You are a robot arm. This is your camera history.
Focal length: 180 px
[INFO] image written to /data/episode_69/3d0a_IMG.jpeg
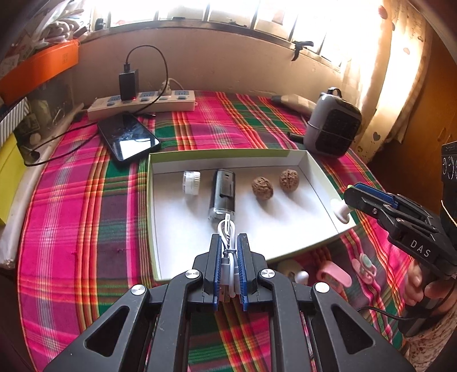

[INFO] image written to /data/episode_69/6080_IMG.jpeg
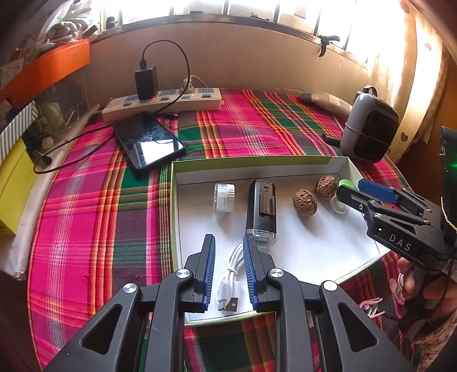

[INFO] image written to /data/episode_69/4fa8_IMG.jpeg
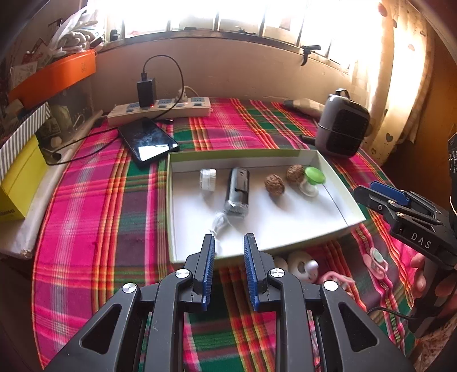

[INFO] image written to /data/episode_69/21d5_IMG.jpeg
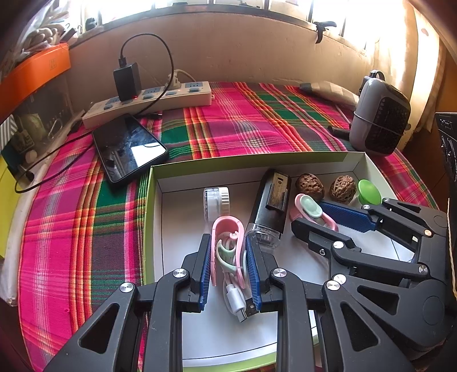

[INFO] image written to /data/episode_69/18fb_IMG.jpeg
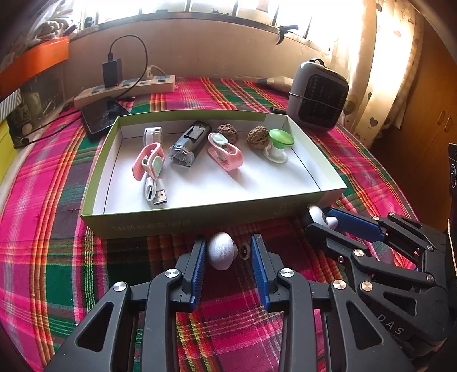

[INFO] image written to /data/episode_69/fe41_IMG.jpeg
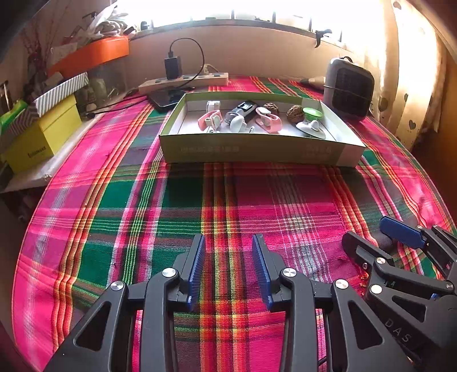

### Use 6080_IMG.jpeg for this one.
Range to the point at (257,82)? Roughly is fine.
440 mm

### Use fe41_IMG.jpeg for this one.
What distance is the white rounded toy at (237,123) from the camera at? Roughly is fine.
207 mm

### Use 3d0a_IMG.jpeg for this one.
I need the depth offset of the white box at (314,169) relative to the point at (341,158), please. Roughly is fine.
-111 mm

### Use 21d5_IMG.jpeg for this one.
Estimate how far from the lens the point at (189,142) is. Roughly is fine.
207 mm

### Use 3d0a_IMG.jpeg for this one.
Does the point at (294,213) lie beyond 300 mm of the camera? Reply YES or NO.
NO

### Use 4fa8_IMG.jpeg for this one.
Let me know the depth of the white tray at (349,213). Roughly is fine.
211 mm

